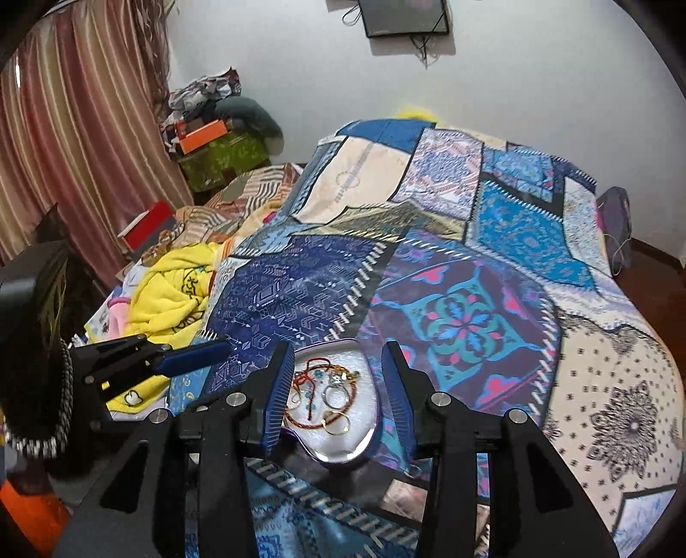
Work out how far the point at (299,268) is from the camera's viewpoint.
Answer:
~298 millimeters.
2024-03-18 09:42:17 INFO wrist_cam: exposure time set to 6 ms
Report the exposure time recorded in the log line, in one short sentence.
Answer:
The exposure time was set to 6 ms.
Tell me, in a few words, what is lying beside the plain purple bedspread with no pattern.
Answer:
The bedspread is patterned patchwork, not plain purple
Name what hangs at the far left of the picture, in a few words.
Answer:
A striped curtain
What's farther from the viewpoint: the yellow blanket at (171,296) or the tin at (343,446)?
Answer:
The yellow blanket.
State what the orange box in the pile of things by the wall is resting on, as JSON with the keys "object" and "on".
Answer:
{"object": "orange box", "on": "green box"}
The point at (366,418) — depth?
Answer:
~175 millimeters.
